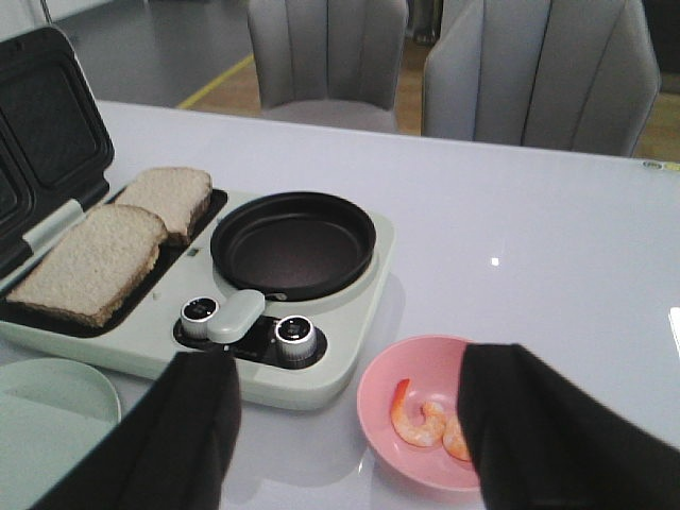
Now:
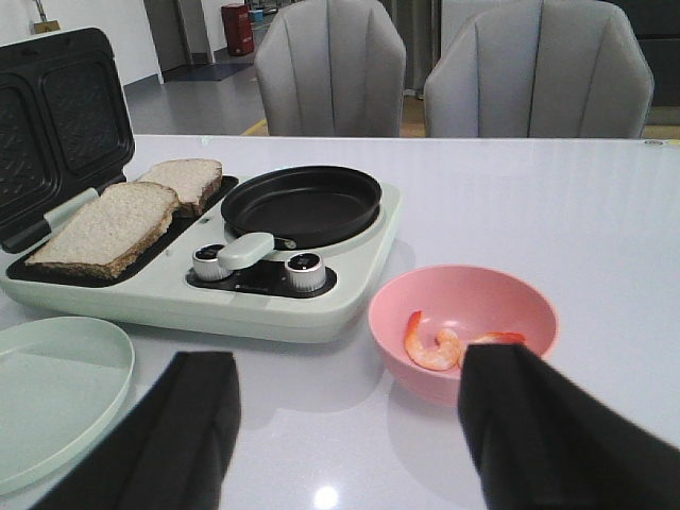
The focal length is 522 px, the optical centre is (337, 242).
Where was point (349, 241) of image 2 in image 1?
[340, 294]
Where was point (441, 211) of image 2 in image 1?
[434, 238]
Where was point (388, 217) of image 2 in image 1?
[381, 262]
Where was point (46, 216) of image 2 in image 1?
[25, 237]
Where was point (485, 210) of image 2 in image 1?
[477, 240]
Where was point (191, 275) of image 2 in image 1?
[179, 329]
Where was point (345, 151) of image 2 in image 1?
[339, 151]
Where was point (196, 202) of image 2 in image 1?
[184, 232]
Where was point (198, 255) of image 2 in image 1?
[186, 312]
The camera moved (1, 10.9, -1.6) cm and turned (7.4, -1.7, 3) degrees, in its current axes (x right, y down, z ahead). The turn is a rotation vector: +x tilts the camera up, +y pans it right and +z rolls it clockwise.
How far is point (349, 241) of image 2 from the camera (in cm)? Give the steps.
Match in image 1: (340, 294)
Lens distortion: small
Without the rotation = (340, 294) rotated by (-7.4, 1.7, -3) degrees = (360, 363)
Disparity in y = 363 − 241 = 122 px
Pixels from centre = 363 − 242 = 121 px
Depth = (focal length × move down − pixels from centre × move ahead) / disparity = (522 × 10.9 − 121 × (-1.6)) / 122 = (5689.8 − (-193.6)) / 122 = 5883.4 / 122 = 48.2 cm
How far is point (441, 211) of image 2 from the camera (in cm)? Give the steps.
Match in image 1: (434, 238)
Lens distortion: small
Without the rotation = (434, 238) rotated by (-7.4, 1.7, -3) degrees = (452, 300)
Disparity in y = 300 − 211 = 89 px
Pixels from centre = 300 − 242 = 58 px
Depth = (focal length × move down − pixels from centre × move ahead) / disparity = (522 × 10.9 − 58 × (-1.6)) / 89 = (5689.8 − (-92.8)) / 89 = 5782.6 / 89 = 65.0 cm
